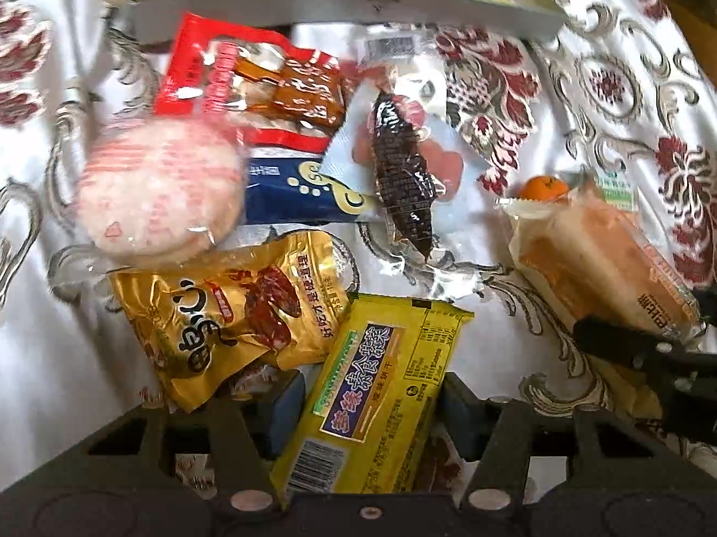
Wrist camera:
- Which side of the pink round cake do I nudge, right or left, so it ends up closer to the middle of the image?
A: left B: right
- A
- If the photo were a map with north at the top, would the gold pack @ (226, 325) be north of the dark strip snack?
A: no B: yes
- A
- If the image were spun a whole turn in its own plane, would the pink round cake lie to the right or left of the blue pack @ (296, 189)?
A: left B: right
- A
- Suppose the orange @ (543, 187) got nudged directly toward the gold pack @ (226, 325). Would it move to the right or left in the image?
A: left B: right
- A
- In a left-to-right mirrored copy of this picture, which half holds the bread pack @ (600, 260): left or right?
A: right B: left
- B
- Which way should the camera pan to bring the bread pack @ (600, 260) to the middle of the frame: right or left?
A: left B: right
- B
